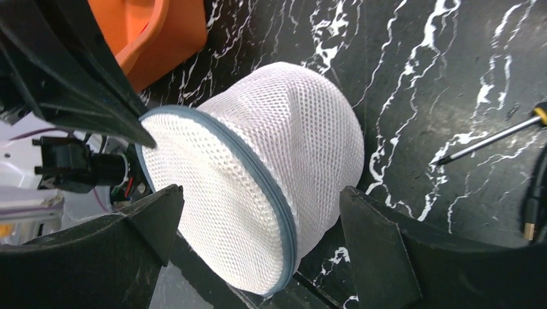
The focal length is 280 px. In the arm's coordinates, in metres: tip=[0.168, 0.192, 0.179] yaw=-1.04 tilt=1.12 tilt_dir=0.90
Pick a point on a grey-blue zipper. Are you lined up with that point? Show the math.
Grey-blue zipper: pixel (228, 138)
Going straight down, the gripper lands at: (275, 190)
Gap right in the picture ≈ -0.018 m
Gap up in the picture ≈ 0.029 m
Picture right, in the arm's axes = (cos(yaw), sin(yaw)) = (cos(-1.04), sin(-1.04)) = (0.506, -0.862)
Picture up, in the arm's axes = (-sin(yaw), cos(yaw)) = (0.862, 0.506)
Move = gap right × picture right + gap up × picture up = -0.018 × (0.506, -0.862) + 0.029 × (0.862, 0.506) = (0.016, 0.030) m
New position = tip + move = (0.168, 0.192) + (0.016, 0.030) = (0.184, 0.222) m
Distance to move = √(0.016² + 0.030²) = 0.034 m
Lined up (within 0.02 m)? 0.034 ≥ 0.02, so no
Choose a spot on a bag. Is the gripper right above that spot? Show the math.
Bag: pixel (260, 151)
Going straight down, the gripper lands at: (275, 190)
Gap right in the picture ≈ -0.007 m
Gap up in the picture ≈ 0.022 m
Picture right, in the arm's axes = (cos(yaw), sin(yaw)) = (cos(-1.04), sin(-1.04)) = (0.506, -0.862)
Picture up, in the arm's axes = (-sin(yaw), cos(yaw)) = (0.862, 0.506)
Move = gap right × picture right + gap up × picture up = -0.007 × (0.506, -0.862) + 0.022 × (0.862, 0.506) = (0.015, 0.017) m
New position = tip + move = (0.168, 0.192) + (0.015, 0.017) = (0.183, 0.209) m
Distance to move = √(0.015² + 0.017²) = 0.023 m
Lined up (within 0.02 m)? 0.023 ≥ 0.02, so no
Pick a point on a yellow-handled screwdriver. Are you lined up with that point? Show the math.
Yellow-handled screwdriver: pixel (502, 133)
Going straight down, the gripper lands at: (275, 190)
Gap right in the picture ≈ 0.114 m
Gap up in the picture ≈ 0.043 m
Picture right, in the arm's axes = (cos(yaw), sin(yaw)) = (cos(-1.04), sin(-1.04)) = (0.506, -0.862)
Picture up, in the arm's axes = (-sin(yaw), cos(yaw)) = (0.862, 0.506)
Move = gap right × picture right + gap up × picture up = 0.114 × (0.506, -0.862) + 0.043 × (0.862, 0.506) = (0.095, -0.077) m
New position = tip + move = (0.168, 0.192) + (0.095, -0.077) = (0.263, 0.115) m
Distance to move = √(0.095² + (-0.077)²) = 0.122 m
Lined up (within 0.02 m)? 0.122 ≥ 0.02, so no
